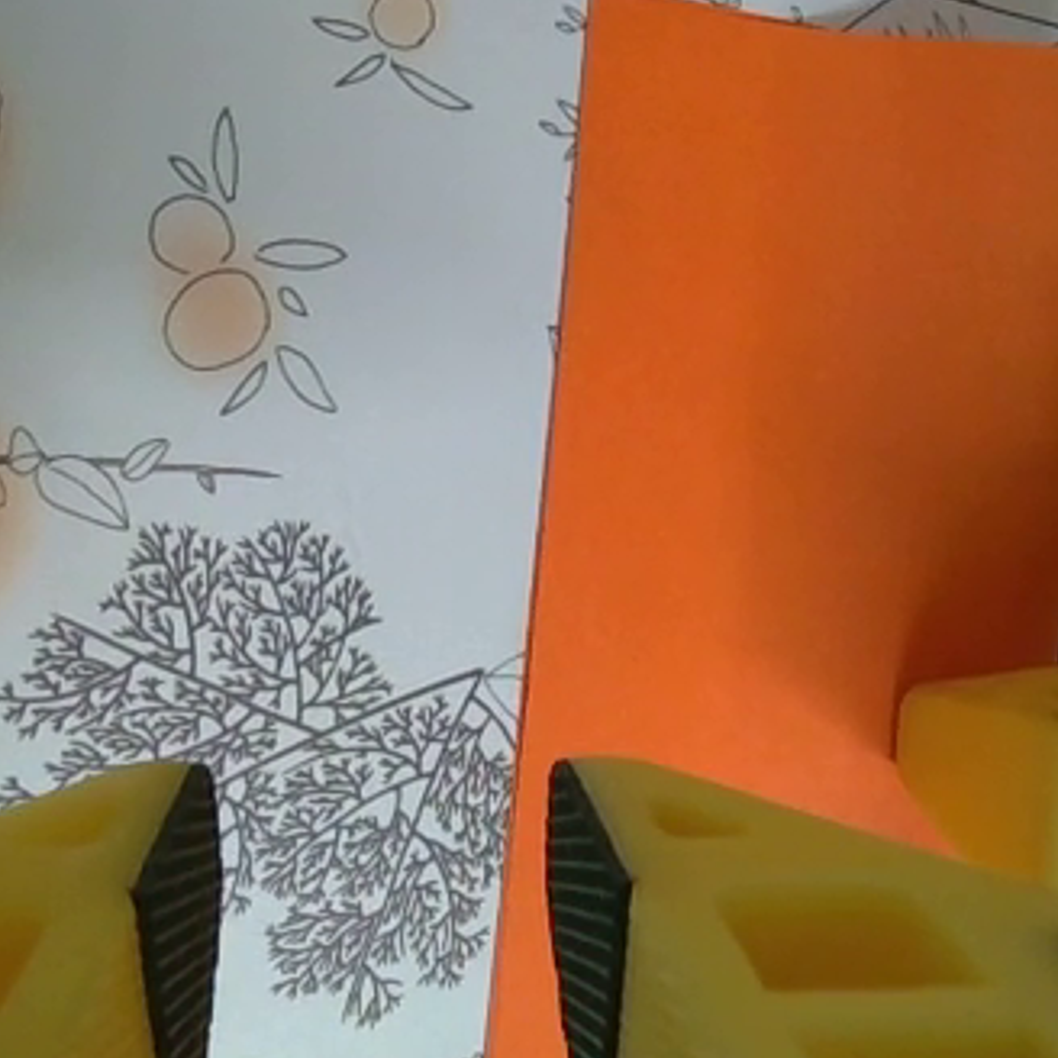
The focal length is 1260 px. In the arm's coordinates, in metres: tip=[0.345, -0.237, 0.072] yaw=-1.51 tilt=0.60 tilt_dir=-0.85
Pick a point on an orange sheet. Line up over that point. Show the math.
Orange sheet: at (840, 262)
Going straight down, the gripper lands at: (145, 617)
Offset right in the image ≈ 0.103 m
Offset up in the image ≈ 0.037 m
Image right, in the arm's axes = (cos(yaw), sin(yaw)) = (cos(-1.51), sin(-1.51)) = (0.061, -0.998)
Image up, in the arm's axes = (-sin(yaw), cos(yaw)) = (0.998, 0.061)
Move = offset right × image right + offset up × image up = 0.103 × (0.061, -0.998) + 0.037 × (0.998, 0.061) = (0.043, -0.101) m
New position = tip + move = (0.345, -0.237) + (0.043, -0.101) = (0.388, -0.338) m
Length of the move = √(0.043² + (-0.101)²) = 0.110 m
Lined up to begin with (within 0.02 m)? 0.110 ≥ 0.02, so no
